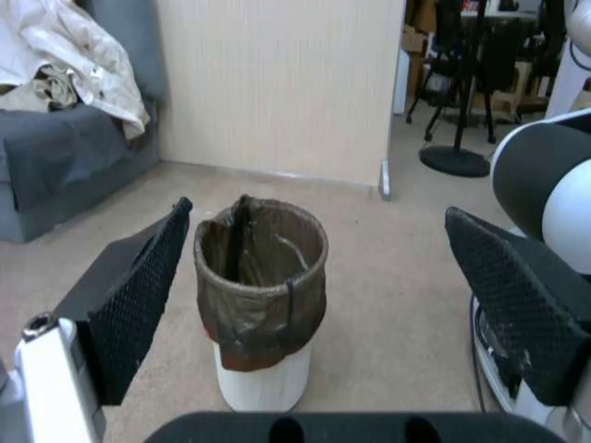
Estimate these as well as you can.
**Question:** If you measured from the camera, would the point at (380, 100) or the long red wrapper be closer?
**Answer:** not in this picture

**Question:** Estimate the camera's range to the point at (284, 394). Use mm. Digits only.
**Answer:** 560

